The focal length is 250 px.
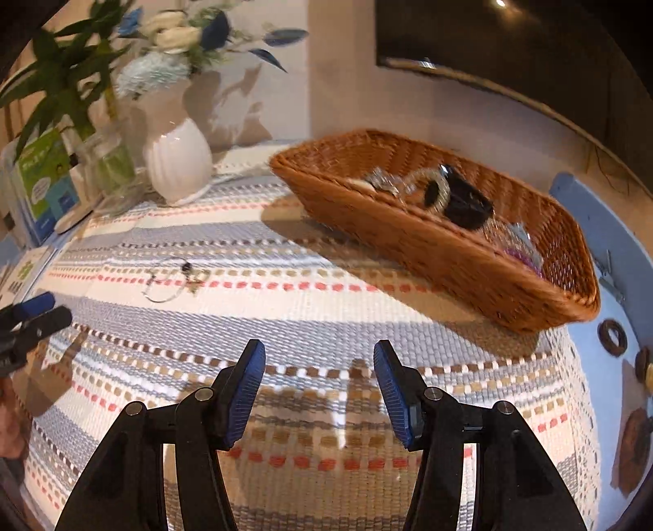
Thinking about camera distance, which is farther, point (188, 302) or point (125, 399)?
point (188, 302)

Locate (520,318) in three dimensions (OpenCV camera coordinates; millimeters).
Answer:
(131, 26, 125)

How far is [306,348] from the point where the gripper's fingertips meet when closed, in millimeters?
27

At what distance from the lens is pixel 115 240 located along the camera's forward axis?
25.9cm

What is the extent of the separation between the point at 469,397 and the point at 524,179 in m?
0.453

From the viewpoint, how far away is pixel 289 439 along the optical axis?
0.373ft

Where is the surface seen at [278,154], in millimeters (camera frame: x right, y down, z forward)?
(-39, -114, 207)

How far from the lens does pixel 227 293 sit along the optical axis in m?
0.188

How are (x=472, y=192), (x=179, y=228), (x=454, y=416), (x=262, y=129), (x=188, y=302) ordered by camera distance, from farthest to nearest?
1. (x=262, y=129)
2. (x=179, y=228)
3. (x=472, y=192)
4. (x=188, y=302)
5. (x=454, y=416)

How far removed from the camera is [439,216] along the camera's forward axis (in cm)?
18.4

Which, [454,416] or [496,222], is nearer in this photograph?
[454,416]

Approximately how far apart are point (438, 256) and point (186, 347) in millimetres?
181

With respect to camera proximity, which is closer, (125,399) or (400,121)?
(125,399)

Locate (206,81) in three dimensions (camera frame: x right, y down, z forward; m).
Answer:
(-0.188, -0.321, 0.283)

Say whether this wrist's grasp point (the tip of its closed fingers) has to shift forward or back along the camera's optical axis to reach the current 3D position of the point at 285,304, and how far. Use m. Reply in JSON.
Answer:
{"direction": "forward", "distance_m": 0.049}

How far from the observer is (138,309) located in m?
0.177

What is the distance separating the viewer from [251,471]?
3.93 inches

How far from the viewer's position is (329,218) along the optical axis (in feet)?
0.705

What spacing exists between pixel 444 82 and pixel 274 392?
436 mm

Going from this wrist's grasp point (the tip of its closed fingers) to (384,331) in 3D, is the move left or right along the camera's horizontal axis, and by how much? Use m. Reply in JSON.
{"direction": "right", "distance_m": 0.040}

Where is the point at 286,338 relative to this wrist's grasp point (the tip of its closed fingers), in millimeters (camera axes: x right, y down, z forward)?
(-24, 2, 30)

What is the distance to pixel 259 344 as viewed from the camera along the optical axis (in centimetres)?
11.1

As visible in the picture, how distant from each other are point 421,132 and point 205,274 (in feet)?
1.208

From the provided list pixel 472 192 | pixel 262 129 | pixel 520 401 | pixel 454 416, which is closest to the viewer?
pixel 454 416

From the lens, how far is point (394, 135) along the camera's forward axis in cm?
27.5

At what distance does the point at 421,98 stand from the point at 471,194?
19.9cm

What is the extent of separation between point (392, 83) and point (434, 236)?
0.306 m
